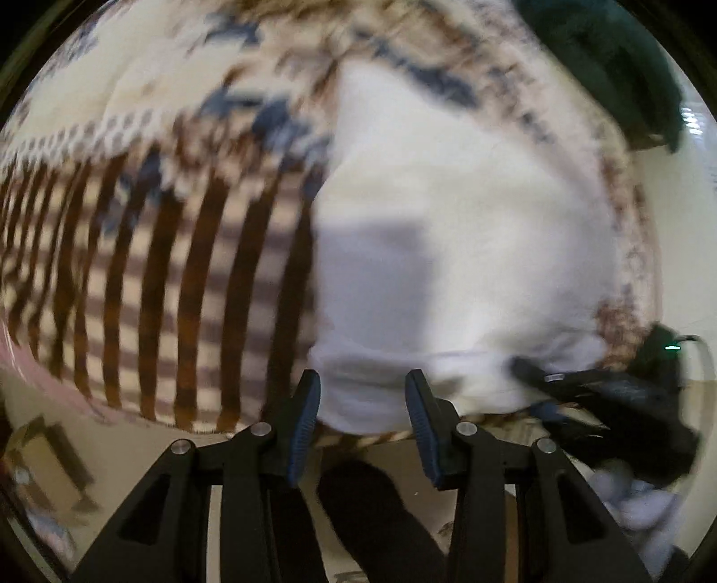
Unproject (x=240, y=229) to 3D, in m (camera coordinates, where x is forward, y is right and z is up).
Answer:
(0.154, -0.072, 0.047)

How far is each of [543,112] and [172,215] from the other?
44.8cm

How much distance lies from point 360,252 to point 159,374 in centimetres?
16.2

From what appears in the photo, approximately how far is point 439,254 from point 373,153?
6.8 centimetres

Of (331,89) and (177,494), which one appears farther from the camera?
(331,89)

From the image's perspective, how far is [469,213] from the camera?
0.487ft

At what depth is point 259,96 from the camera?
0.488 ft

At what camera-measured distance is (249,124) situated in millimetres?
148

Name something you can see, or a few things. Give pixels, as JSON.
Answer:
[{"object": "dark green folded garment", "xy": [619, 58]}, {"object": "green light", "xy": [675, 347]}]

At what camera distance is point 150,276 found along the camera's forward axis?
0.454 feet

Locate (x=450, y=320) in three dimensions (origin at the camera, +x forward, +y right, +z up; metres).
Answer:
(0.146, 0.052, -0.008)

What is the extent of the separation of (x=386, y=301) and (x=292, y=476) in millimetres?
96

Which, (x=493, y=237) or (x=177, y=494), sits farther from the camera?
(x=493, y=237)

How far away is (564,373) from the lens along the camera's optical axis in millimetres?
146

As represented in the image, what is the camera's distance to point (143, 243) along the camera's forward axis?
0.431 ft

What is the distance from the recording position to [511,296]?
161mm

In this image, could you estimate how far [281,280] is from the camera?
0.551ft
